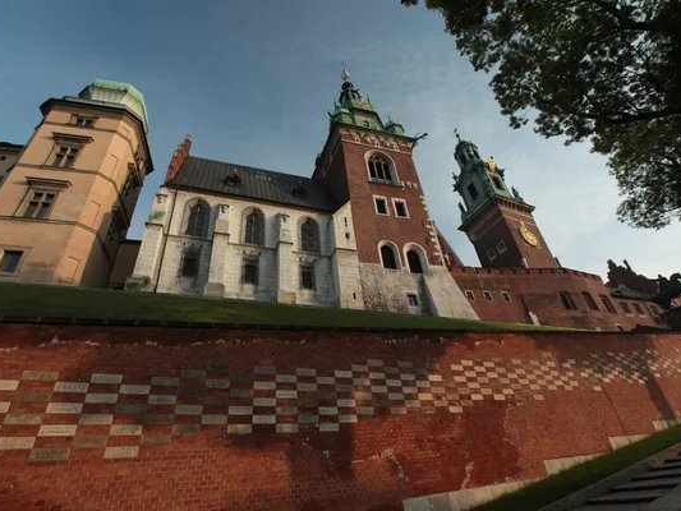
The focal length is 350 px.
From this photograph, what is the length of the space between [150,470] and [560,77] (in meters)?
16.1

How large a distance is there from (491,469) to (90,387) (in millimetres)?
9068

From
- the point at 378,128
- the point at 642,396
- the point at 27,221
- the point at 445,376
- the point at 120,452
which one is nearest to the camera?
the point at 120,452

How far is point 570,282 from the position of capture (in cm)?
3207

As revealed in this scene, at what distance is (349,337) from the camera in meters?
9.60

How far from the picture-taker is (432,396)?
9.36 m

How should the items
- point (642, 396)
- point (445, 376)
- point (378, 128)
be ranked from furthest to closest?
point (378, 128) → point (642, 396) → point (445, 376)

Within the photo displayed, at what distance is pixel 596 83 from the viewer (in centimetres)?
1231

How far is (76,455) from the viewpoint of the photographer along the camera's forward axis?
6.13 metres

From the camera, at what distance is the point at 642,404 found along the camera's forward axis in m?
12.1

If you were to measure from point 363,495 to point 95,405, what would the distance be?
5556 mm

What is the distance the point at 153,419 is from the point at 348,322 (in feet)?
25.5

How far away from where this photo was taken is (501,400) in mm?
10038

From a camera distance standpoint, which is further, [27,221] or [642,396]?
[27,221]

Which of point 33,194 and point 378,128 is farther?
point 378,128

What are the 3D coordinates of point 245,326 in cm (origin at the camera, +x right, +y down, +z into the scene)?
(-229, 173, 857)

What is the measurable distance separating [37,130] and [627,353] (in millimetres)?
32443

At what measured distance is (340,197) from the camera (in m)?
28.9

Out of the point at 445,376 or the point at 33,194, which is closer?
the point at 445,376

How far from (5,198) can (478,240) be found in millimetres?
44383

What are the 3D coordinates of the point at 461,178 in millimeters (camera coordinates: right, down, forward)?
(17594, -11168, 50456)

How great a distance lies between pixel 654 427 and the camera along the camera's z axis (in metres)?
11.7

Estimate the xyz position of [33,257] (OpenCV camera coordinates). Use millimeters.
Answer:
(-14632, 95, 17021)
